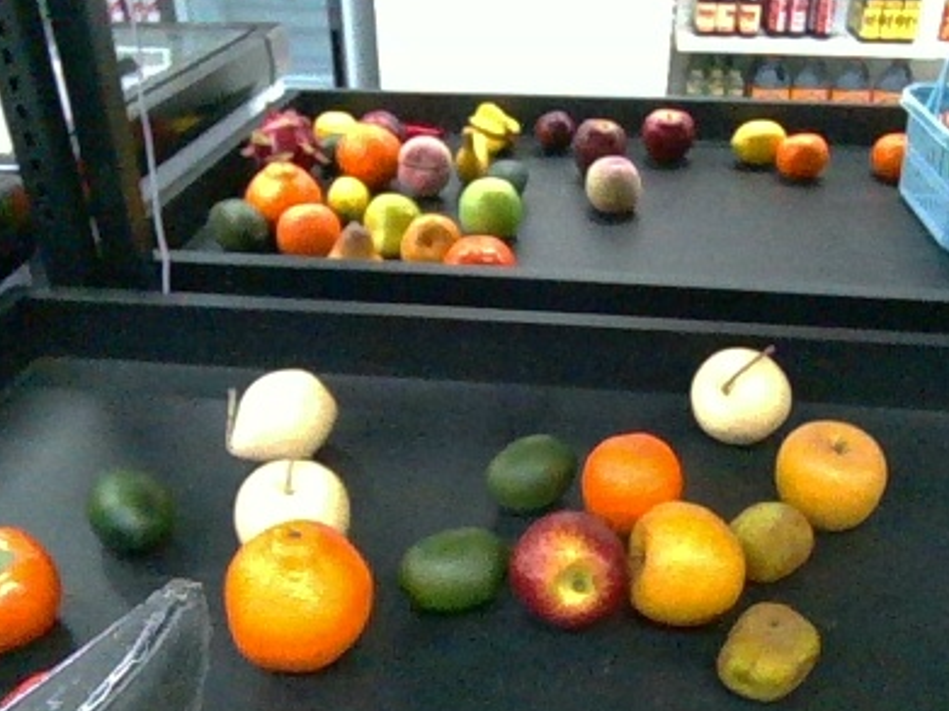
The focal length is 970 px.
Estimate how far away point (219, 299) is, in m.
1.000
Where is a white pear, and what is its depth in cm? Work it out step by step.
Location: (285, 488)
Endpoints: (237, 503), (345, 493)
Span in the image = sqrt((345 - 237)^2 + (503 - 493)^2) = 108 px
Physical span ≈ 8.0 cm
Distance = focal length * physical span / span in the image = 970 * 8.0 / 108 = 71.9 cm
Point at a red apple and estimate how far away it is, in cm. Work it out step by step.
Location: (566, 559)
Endpoints: (529, 528), (613, 612)
Span in the image = sqrt((613 - 529)^2 + (612 - 528)^2) = 119 px
Physical span ≈ 8.2 cm
Distance = focal length * physical span / span in the image = 970 * 8.2 / 119 = 66.8 cm
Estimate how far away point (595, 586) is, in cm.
66.2
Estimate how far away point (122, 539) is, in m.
0.734
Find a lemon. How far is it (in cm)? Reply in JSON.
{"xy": [760, 137], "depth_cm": 169.5}
